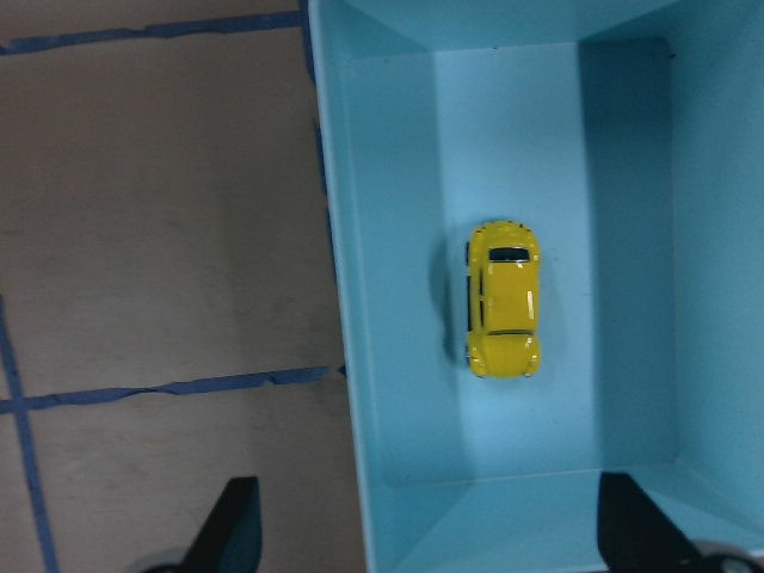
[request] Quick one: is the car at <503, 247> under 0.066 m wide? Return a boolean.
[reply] True
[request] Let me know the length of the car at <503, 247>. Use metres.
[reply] Approximately 0.103 m.
